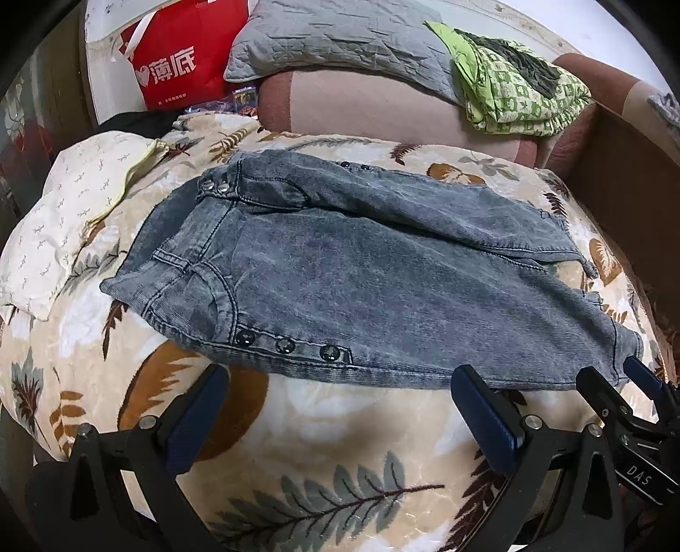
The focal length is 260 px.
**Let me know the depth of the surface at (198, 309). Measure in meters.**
0.187

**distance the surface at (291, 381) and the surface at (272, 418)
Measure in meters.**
0.031

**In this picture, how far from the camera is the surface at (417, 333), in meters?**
0.211

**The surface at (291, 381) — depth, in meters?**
0.179

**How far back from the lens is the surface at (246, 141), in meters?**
0.481

